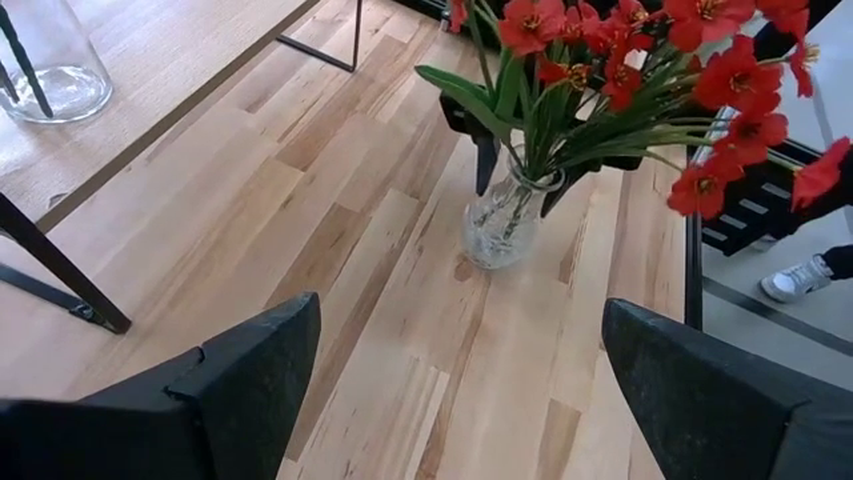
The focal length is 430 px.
You're trying to reach the vase near (501, 220). Move left or right? Tell me briefly.
Right.

How far back from the lens is the vase near (501, 220)? Answer in a sentence.
It's about 412 mm away.

